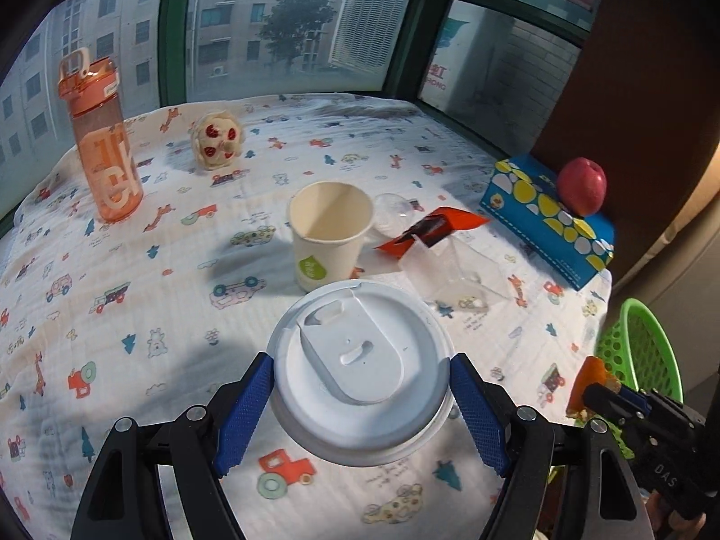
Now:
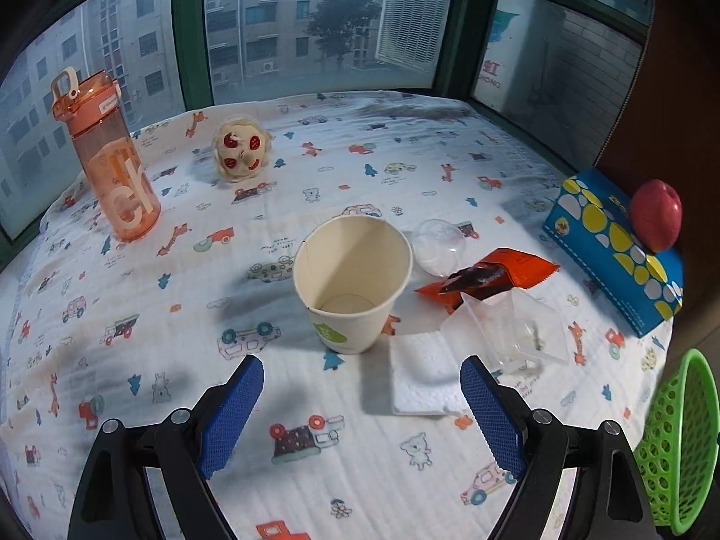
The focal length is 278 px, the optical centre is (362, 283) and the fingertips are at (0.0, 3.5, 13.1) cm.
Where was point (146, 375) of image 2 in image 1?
[141, 333]
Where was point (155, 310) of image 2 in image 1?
[146, 277]
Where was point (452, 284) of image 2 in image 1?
[404, 236]
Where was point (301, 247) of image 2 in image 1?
[291, 203]
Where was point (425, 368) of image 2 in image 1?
[391, 299]
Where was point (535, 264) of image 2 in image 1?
[470, 217]
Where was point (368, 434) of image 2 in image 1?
[352, 361]
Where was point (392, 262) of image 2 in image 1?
[359, 215]
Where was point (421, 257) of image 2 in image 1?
[377, 223]
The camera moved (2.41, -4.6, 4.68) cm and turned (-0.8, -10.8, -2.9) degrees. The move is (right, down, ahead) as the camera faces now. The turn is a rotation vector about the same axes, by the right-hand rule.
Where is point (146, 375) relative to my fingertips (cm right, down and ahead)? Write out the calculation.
Same point in image 1: (141, 333)
Lens distortion: too large to triangulate
Depth by eye ≈ 17.5 cm
Right of the camera ≈ -18.5 cm
Down from the camera ≈ 7.8 cm
Offset = (right, down, depth) - fingertips = (-18.5, 7.8, 17.5) - (0.0, 3.5, 13.1) = (-18.5, 4.3, 4.4) cm
Between the fingers? no
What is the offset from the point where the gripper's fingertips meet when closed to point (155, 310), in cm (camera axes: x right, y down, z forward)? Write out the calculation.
Same point in image 1: (146, 277)
Lens distortion: noticeable, but triangulation still works here
With the camera's turn undone = (146, 277) rotated by (0.8, 10.8, 2.9) degrees = (221, 266)
Parallax in x = 221 - 155 = 66 px
Pixels from centre = 221 - 362 = -141 px
Depth = (focal length · move right - pixels from centre · move ahead) / parallax = (278 · 2.41 - (-141) · 4.68) / 66 = (669.98 - (-659.88)) / 66 = 1329.86 / 66 = 20.1 cm
Right of the camera ≈ -18.9 cm
Down from the camera ≈ 2.4 cm
Offset = (right, down, depth) - fingertips = (-18.9, 2.4, 20.1) - (0.0, 3.5, 13.1) = (-18.9, -1.1, 7.0) cm
Between the fingers? no
